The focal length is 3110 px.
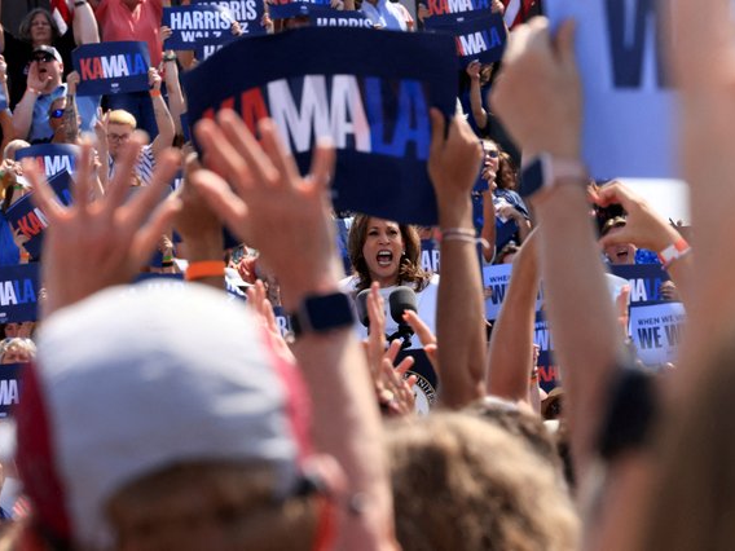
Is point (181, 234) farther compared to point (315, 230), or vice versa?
point (181, 234)

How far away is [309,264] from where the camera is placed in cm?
366

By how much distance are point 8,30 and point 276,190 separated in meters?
27.1

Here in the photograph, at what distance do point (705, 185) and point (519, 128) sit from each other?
1.61 m

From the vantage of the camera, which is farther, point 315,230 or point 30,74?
point 30,74

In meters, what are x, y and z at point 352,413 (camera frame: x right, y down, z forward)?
(-0.02, 0.16, 3.57)

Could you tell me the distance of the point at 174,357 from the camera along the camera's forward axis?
9.03 ft

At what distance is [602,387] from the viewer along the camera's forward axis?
383 centimetres

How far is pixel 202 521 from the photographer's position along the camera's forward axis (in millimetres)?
2760

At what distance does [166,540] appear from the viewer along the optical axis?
2.76 meters

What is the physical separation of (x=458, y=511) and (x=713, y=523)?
4.93ft

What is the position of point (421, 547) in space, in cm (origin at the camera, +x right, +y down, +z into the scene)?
(7, 36, 407)

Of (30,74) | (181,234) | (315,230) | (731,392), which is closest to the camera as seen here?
(731,392)

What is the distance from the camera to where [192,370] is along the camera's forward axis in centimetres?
275

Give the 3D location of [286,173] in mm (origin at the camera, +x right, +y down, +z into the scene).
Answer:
(-93, -117, 3574)

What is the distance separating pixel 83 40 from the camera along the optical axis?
24531 mm

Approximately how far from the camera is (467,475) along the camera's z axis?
4113mm

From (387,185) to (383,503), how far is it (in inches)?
137

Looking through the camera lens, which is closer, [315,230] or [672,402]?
[672,402]

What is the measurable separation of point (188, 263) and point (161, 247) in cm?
1061

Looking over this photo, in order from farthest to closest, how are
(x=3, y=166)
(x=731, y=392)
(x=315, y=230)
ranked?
1. (x=3, y=166)
2. (x=315, y=230)
3. (x=731, y=392)

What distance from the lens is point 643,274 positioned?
1486 cm

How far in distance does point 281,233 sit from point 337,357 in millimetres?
171
